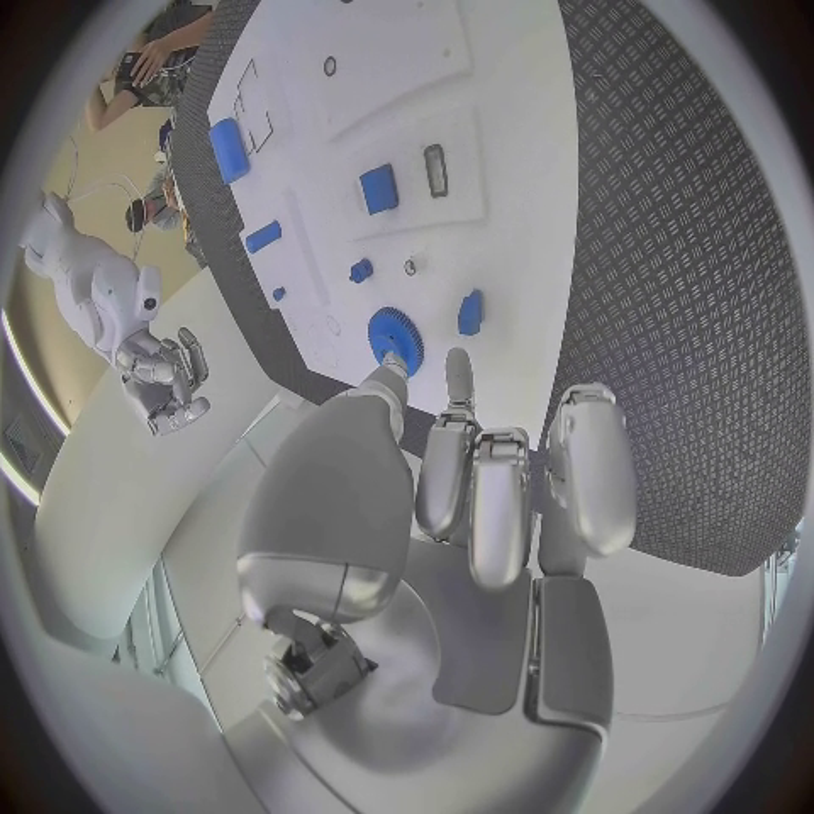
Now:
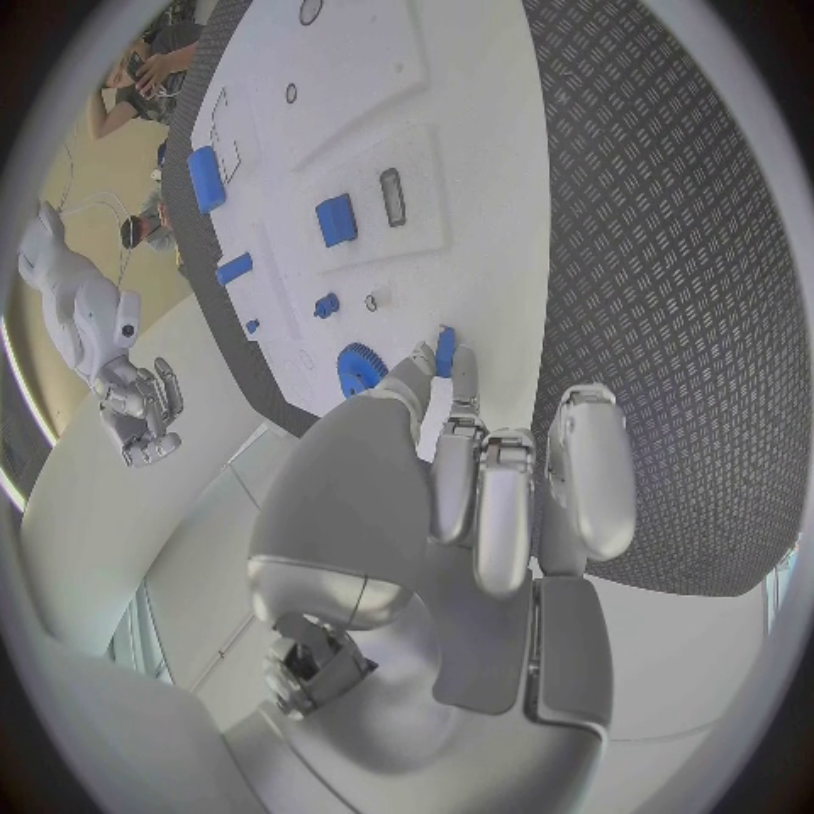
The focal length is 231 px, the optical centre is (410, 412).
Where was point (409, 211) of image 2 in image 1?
[451, 183]
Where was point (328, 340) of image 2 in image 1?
[360, 304]
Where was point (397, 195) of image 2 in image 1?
[440, 169]
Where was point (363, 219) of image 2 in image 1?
[405, 189]
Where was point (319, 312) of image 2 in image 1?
[354, 277]
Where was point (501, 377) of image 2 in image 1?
[528, 339]
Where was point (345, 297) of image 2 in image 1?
[380, 263]
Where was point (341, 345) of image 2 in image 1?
[374, 308]
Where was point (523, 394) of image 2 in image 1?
[547, 355]
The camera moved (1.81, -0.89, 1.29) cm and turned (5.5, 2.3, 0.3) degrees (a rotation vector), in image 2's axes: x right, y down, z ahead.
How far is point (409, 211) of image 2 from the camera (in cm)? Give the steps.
Same point in image 1: (451, 183)
Lens distortion: too large to triangulate
Estimated depth ≈ 10.3 cm
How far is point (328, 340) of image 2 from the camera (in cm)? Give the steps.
Same point in image 1: (360, 304)
Lens distortion: too large to triangulate
Estimated depth ≈ 19.9 cm
